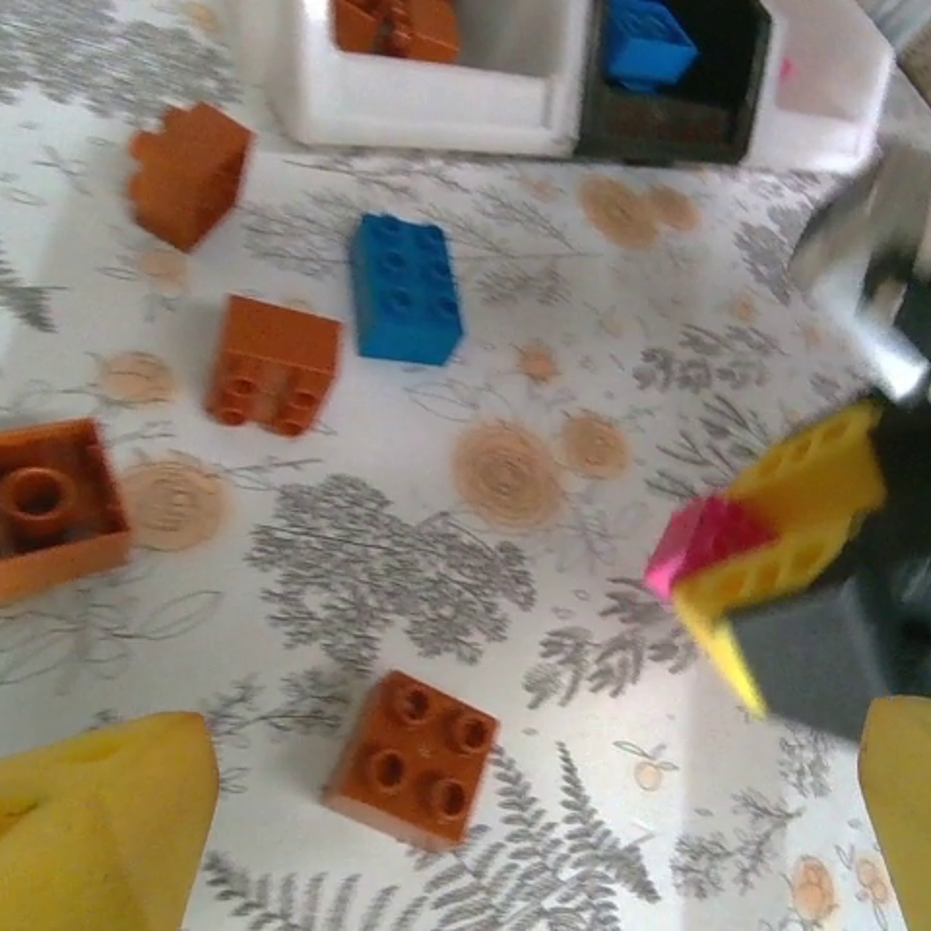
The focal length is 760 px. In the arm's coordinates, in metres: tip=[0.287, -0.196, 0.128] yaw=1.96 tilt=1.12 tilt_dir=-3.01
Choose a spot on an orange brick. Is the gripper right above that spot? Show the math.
Orange brick: pixel (406, 780)
Where the gripper would land: (319, 857)
Error right in the image: about 0.012 m
Error up in the image: about 0.013 m
Image right, in the arm's axes = (cos(yaw), sin(yaw)) = (cos(1.96), sin(1.96)) = (-0.379, 0.925)
Image up, in the arm's axes = (-sin(yaw), cos(yaw)) = (-0.925, -0.379)
Move = error right * image right + error up * image up = 0.012 * (-0.379, 0.925) + 0.013 * (-0.925, -0.379) = (-0.017, 0.006) m
Target = tip + move = (0.287, -0.196) + (-0.017, 0.006) = (0.270, -0.190) m
Distance to move = sqrt((-0.017)^2 + 0.006^2) = 0.018 m
Lined up (within 0.02 m)? 0.018 < 0.02, so yes
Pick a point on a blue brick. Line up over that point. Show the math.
Blue brick: pixel (406, 295)
Where the gripper would land: (319, 857)
Error right in the image: about -0.002 m
Error up in the image: about 0.159 m
Image right, in the arm's axes = (cos(yaw), sin(yaw)) = (cos(1.96), sin(1.96)) = (-0.379, 0.925)
Image up, in the arm's axes = (-sin(yaw), cos(yaw)) = (-0.925, -0.379)
Move = error right * image right + error up * image up = -0.002 * (-0.379, 0.925) + 0.159 * (-0.925, -0.379) = (-0.146, -0.062) m
Target = tip + move = (0.287, -0.196) + (-0.146, -0.062) = (0.141, -0.258) m
Distance to move = sqrt((-0.146)^2 + (-0.062)^2) = 0.159 m
Already lined up (within 0.02 m)? 0.159 >= 0.02, so no
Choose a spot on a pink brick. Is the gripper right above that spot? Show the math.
Pink brick: pixel (716, 528)
Where the gripper would land: (319, 857)
Error right in the image: about 0.093 m
Error up in the image: about 0.085 m
Image right, in the arm's axes = (cos(yaw), sin(yaw)) = (cos(1.96), sin(1.96)) = (-0.379, 0.925)
Image up, in the arm's axes = (-sin(yaw), cos(yaw)) = (-0.925, -0.379)
Move = error right * image right + error up * image up = 0.093 * (-0.379, 0.925) + 0.085 * (-0.925, -0.379) = (-0.114, 0.054) m
Target = tip + move = (0.287, -0.196) + (-0.114, 0.054) = (0.173, -0.142) m
Distance to move = sqrt((-0.114)^2 + 0.054^2) = 0.126 m
Lined up (within 0.02 m)? 0.126 >= 0.02, so no
